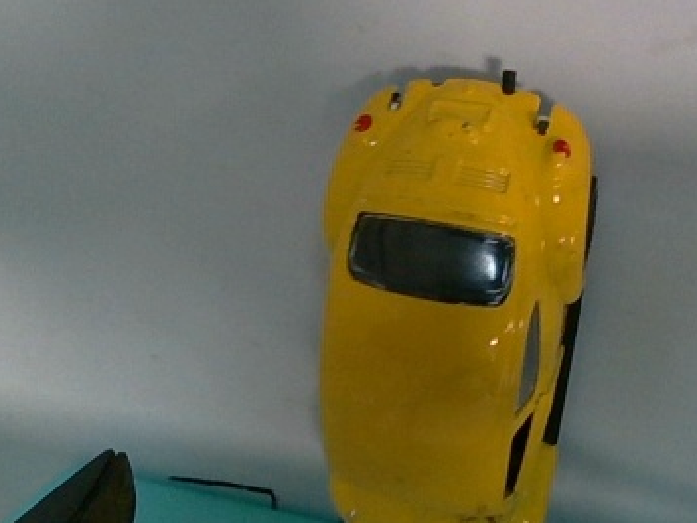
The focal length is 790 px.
What's the spatial distance between pixel column 409, row 368 and pixel column 24, row 439 (cm)?
Roughly 16.9 centimetres in a straight line.
What's the spatial distance between pixel column 696, row 162 and pixel column 281, row 488 (cm)?
Roughly 13.9 centimetres in a straight line.
What's the spatial distance between pixel column 451, row 480 and pixel column 12, row 101 (cm)?
Roughly 12.8 centimetres in a straight line.
checking depth order, pixel column 409, row 368 or pixel column 12, row 101 nearer the camera?
Pixel column 409, row 368 is closest.
